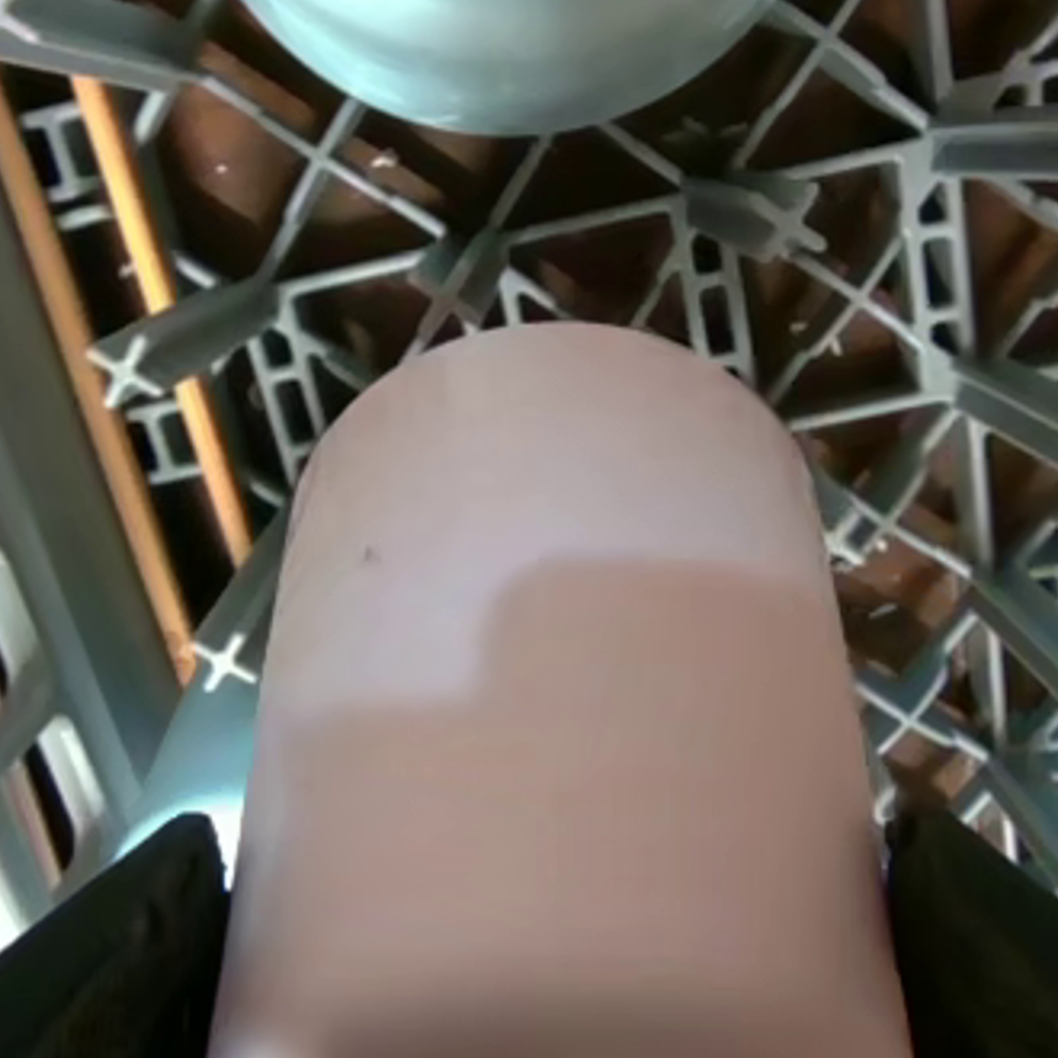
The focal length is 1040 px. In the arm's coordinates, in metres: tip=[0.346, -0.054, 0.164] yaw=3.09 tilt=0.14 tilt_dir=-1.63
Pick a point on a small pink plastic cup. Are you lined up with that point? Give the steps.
Small pink plastic cup: pixel (537, 623)
Spot straight below the gripper: (528, 468)
Gap right in the picture ≈ 0.001 m
Gap up in the picture ≈ 0.029 m, ignoring height (the point only appears below the landing spot because of the viewpoint)
Picture right, in the arm's axes = (cos(yaw), sin(yaw)) = (cos(3.09), sin(3.09)) = (-0.999, 0.052)
Picture up, in the arm's axes = (-sin(yaw), cos(yaw)) = (-0.052, -0.999)
Move = gap right × picture right + gap up × picture up = 0.001 × (-0.999, 0.052) + 0.029 × (-0.052, -0.999) = (-0.003, -0.029) m
New position = tip + move = (0.346, -0.054) + (-0.003, -0.029) = (0.343, -0.083) m
Length of the move = √((-0.003)² + (-0.029)²) = 0.029 m
Lined up (within 0.02 m)? 0.029 ≥ 0.02, so no
